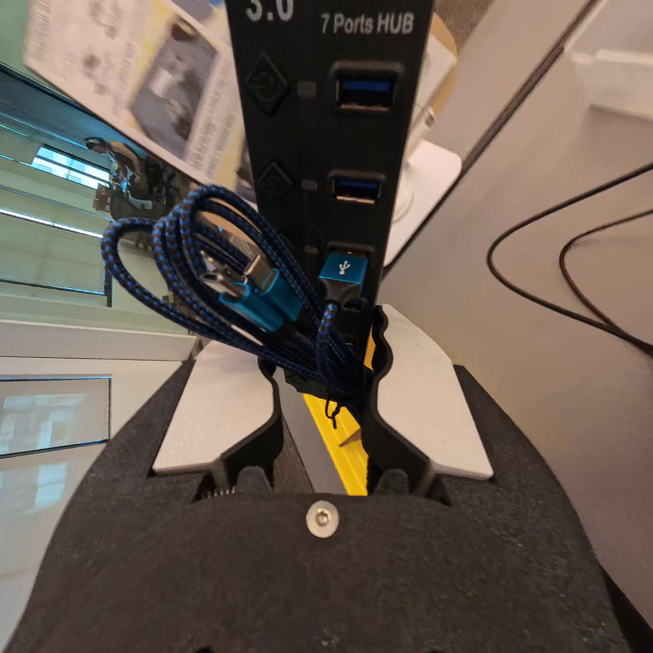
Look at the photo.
Prompt: Identify the one closer to the camera: pixel (483,231) or the teal USB plug at (341,270).
Response: teal USB plug at (341,270)

Prompt: From where the camera stands, is pixel (491,242) or the long black USB hub at (318,141) closer?
Response: long black USB hub at (318,141)

Prompt: What's the distance from my viewpoint to pixel (32,161) in centimeters? Round it. Digits only.
Response: 473

Prompt: Work out how far pixel (329,131) is from the camera's viewpoint. Answer in centimeters. Round it. Digits only.
Response: 8

Prompt: Pixel (471,265) is how far from the camera in centimeters? Round it. Digits only.
Response: 43

Prompt: Looking at this photo, what's the depth of pixel (534,207) in centimeters? Round it. Digits only.
Response: 38

Prompt: What's the range from the camera to pixel (640,615) in centimeters? Round it. Digits only.
Response: 27

